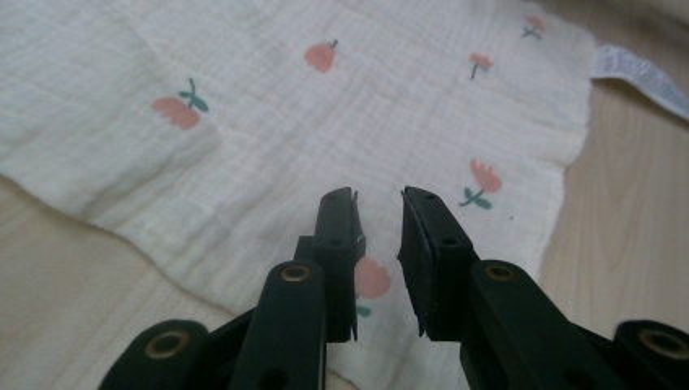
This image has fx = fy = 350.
sensor-to-point [559, 129] distance:
197 mm
estimated depth of point [340, 372]:
112 mm
closer one (point [385, 348], point [309, 69]):
Point [385, 348]
point [163, 137] depth from viewpoint:
134 mm
distance point [163, 137] to point [385, 348]:
113 mm
viewer distance to point [54, 30]:
144 mm
